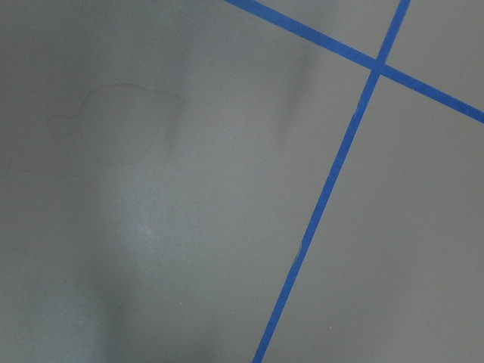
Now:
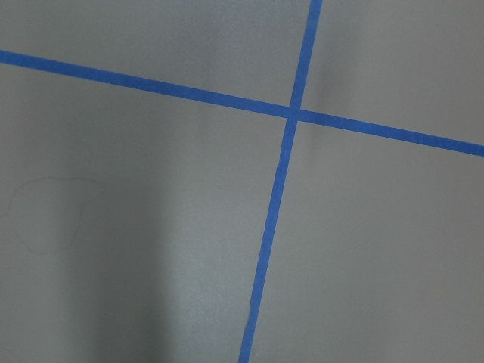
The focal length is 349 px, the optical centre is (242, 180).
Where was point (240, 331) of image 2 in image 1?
[286, 268]
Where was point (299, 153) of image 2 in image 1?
[374, 106]
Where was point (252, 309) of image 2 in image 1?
[301, 249]
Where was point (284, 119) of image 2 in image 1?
[369, 71]
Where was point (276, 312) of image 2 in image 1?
[321, 254]
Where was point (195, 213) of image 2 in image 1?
[269, 148]
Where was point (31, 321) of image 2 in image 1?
[81, 237]
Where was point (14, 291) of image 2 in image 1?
[68, 202]
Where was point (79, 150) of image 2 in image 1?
[167, 60]
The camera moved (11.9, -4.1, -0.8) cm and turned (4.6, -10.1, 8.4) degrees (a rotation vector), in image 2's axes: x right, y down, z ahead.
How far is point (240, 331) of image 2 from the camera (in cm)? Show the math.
Same point in image 1: (286, 268)
Lens distortion: small
With the camera's turn undone = (286, 268) rotated by (-4.6, 10.1, -8.4) degrees = (368, 290)
Disparity in x = 368 − 240 = 128 px
Pixels from centre = 368 − 242 = 126 px
Depth = (focal length × move right − pixels from centre × move ahead) ÷ disparity = (349 × 11.9 − 126 × (-0.8)) ÷ 128 = (4153.1 − (-100.8)) ÷ 128 = 4253.9 ÷ 128 = 33.2 cm
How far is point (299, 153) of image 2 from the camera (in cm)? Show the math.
Same point in image 1: (374, 106)
Lens distortion: small
With the camera's turn undone = (374, 106) rotated by (-4.6, 10.1, -8.4) degrees = (435, 106)
Disparity in x = 435 − 299 = 136 px
Pixels from centre = 435 − 242 = 193 px
Depth = (focal length × move right − pixels from centre × move ahead) ÷ disparity = (349 × 11.9 − 193 × (-0.8)) ÷ 136 = (4153.1 − (-154.4)) ÷ 136 = 4307.5 ÷ 136 = 31.7 cm
